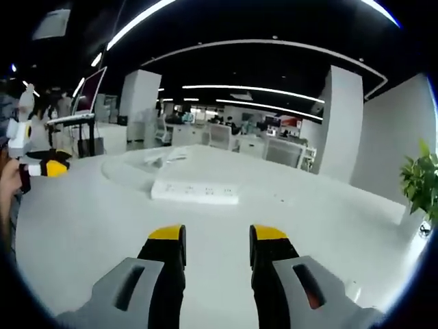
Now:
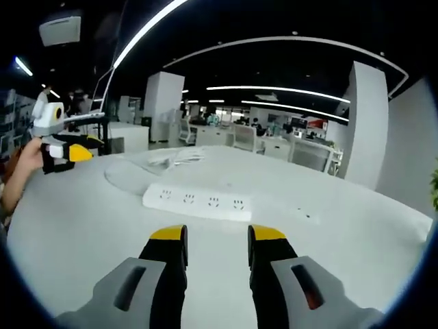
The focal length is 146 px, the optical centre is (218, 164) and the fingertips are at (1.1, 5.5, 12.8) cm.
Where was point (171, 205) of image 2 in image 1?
[175, 196]
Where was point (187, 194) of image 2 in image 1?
[187, 186]
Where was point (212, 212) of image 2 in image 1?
[209, 198]
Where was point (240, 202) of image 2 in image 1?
[229, 190]
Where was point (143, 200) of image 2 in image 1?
[151, 194]
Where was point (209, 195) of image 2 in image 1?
[205, 186]
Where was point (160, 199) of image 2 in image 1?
[166, 191]
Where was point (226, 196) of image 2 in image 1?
[218, 186]
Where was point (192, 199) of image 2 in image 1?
[192, 190]
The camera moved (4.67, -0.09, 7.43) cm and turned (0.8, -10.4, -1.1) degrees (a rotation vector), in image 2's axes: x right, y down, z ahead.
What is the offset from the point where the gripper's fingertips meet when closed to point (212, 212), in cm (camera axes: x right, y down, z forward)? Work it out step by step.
Match in image 1: (209, 198)
Lens distortion: small
With the camera's turn undone = (209, 198) rotated by (-0.8, 10.4, 1.1) degrees = (235, 200)
Shift in x = 235 − 212 = 23 px
Pixels from centre = 235 − 218 = 17 px
Depth = (focal length × move right − pixels from centre × move ahead) ÷ shift = (146 × 4.67 − 17 × 7.43) ÷ 23 = (681.82 − 126.31) ÷ 23 = 555.51 ÷ 23 = 24.2 cm
Right of the camera ≈ -1.1 cm
Down from the camera ≈ 8.1 cm
Offset = (right, down, depth) − fingertips = (-1.1, 8.1, 24.2) − (1.1, 5.5, 12.8) = (-2.2, 2.6, 11.4) cm
Between the fingers? no
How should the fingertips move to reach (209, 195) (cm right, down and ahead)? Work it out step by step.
Match in image 1: (205, 186)
Lens distortion: small
With the camera's turn undone = (205, 186) rotated by (-0.8, 10.4, 1.1) degrees = (231, 188)
Shift in x = 231 − 209 = 22 px
Pixels from centre = 231 − 218 = 13 px
Depth = (focal length × move right − pixels from centre × move ahead) ÷ shift = (146 × 4.67 − 13 × 7.43) ÷ 22 = (681.82 − 96.59) ÷ 22 = 585.23 ÷ 22 = 26.6 cm
Right of the camera = (x − centre x) × depth ÷ focal length = (209 − 218) × 26.6 ÷ 146 = -1.6 cm
Down from the camera = (y − centre y) × depth ÷ focal length = (195 − 164) × 26.6 ÷ 146 = 5.6 cm
Offset = (right, down, depth) − fingertips = (-1.6, 5.6, 26.6) − (1.1, 5.5, 12.8) = (-2.7, 0.1, 13.8) cm
Between the fingers? no
